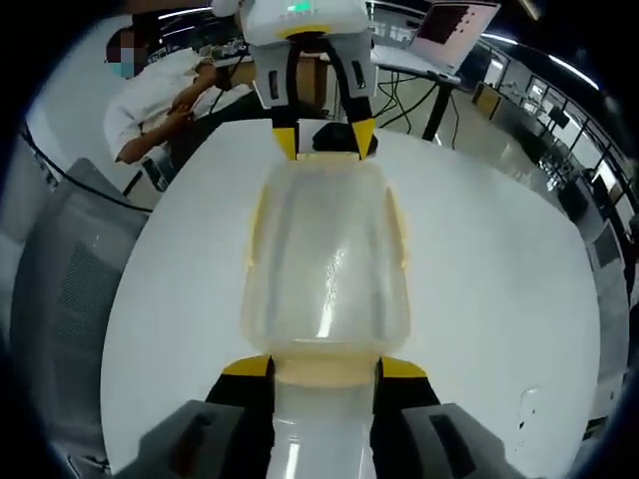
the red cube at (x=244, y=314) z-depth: red cube not found
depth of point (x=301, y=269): 19 centimetres
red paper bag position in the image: red paper bag not visible
